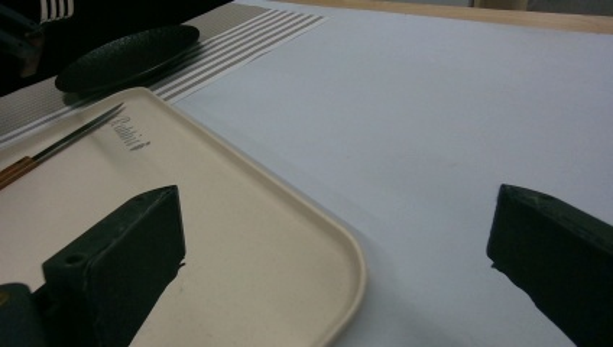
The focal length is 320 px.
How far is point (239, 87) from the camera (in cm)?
35.0
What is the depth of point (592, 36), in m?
0.289
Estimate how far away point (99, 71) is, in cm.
46.0
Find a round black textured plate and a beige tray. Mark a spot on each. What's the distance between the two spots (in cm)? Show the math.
Round black textured plate: at (136, 54), depth ~ 48.4 cm
Beige tray: at (266, 286), depth ~ 16.5 cm
Offset across the image ~ 34.4 cm
Depth offset = 48.4 - 16.5 = 31.9 cm
Distance = sqrt(offset across the image**2 + depth offset**2) = sqrt(34.4**2 + 31.9**2) = 46.9 cm
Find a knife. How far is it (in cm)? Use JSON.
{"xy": [23, 165], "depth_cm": 29.9}
